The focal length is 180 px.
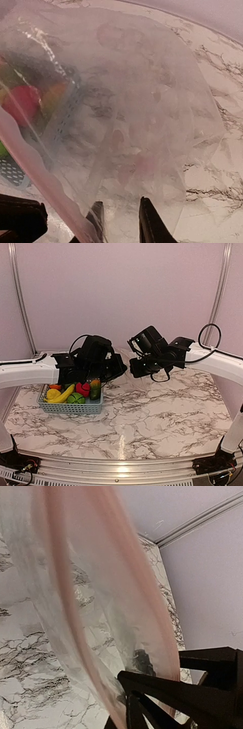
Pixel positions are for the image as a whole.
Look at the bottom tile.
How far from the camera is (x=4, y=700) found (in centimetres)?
21.0

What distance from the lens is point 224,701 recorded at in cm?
7.2

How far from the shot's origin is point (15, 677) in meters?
0.236

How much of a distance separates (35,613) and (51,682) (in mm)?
121

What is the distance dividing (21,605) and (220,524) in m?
0.696

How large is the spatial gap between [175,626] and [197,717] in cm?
56.9

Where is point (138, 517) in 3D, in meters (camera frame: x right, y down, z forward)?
(0.059, -0.316, 0.588)

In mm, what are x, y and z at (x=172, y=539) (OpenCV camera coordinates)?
(215, -289, 715)

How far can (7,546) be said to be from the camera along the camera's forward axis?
0.288m

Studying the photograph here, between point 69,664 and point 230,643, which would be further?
point 230,643

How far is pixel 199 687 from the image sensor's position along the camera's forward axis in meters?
0.089

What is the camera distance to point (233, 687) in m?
0.084

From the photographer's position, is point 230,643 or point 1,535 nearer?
point 1,535

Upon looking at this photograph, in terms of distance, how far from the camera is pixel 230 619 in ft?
1.771

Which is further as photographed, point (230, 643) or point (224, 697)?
point (230, 643)

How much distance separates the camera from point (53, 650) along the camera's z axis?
299mm

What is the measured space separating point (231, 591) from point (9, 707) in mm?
675

